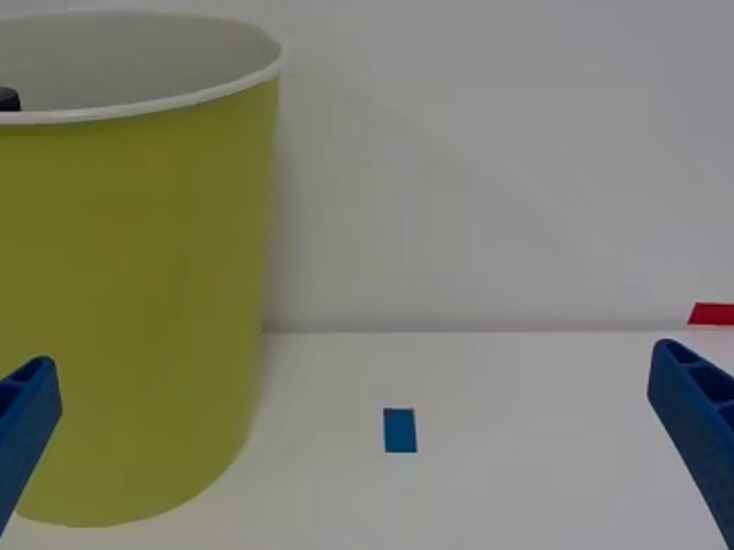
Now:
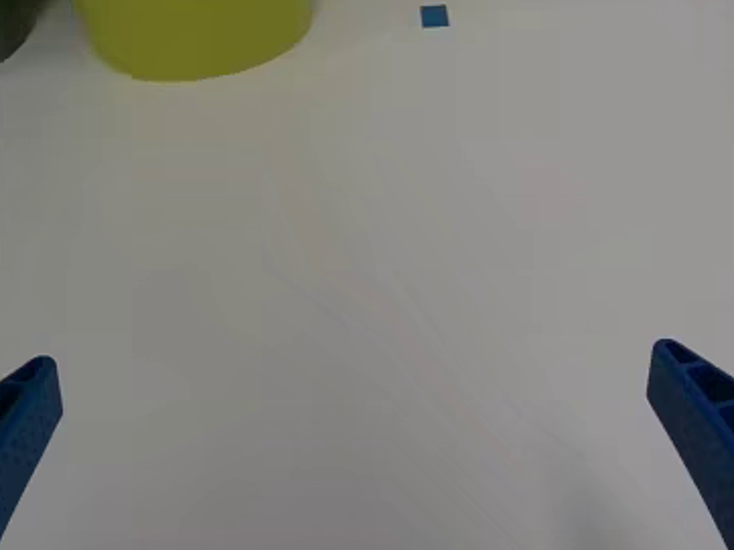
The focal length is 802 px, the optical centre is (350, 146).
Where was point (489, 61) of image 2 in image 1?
[466, 530]
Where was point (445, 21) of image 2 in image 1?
[412, 440]
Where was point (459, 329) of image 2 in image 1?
out of view
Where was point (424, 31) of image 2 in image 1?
[388, 453]
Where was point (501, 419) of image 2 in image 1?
out of view
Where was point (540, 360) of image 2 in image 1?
out of view
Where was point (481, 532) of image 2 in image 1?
out of view
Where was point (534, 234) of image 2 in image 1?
out of view
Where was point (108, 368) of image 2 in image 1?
out of view
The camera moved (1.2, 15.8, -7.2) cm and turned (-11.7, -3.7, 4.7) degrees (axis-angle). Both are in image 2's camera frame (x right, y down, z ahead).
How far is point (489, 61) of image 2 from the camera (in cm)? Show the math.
In image 1: (466, 530)
Lens distortion: small
Without the rotation = (466, 530) rotated by (11.7, 3.7, -4.7) degrees = (532, 336)
Parallax in y = 336 − 61 = 275 px
Pixels from centre = 336 − 146 = 190 px
Depth = (focal length × move down − pixels from centre × move ahead) ÷ parallax = (802 × 15.8 − 190 × (-7.2)) ÷ 275 = (12671.6 − (-1368)) ÷ 275 = 14039.6 ÷ 275 = 51.1 cm
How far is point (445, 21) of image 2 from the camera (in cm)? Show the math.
In image 1: (412, 440)
Lens distortion: small
Without the rotation = (412, 440) rotated by (11.7, 3.7, -4.7) degrees = (476, 259)
Parallax in y = 259 − 21 = 238 px
Pixels from centre = 259 − 146 = 113 px
Depth = (focal length × move down − pixels from centre × move ahead) ÷ parallax = (802 × 15.8 − 113 × (-7.2)) ÷ 238 = (12671.6 − (-813.6)) ÷ 238 = 13485.2 ÷ 238 = 56.7 cm
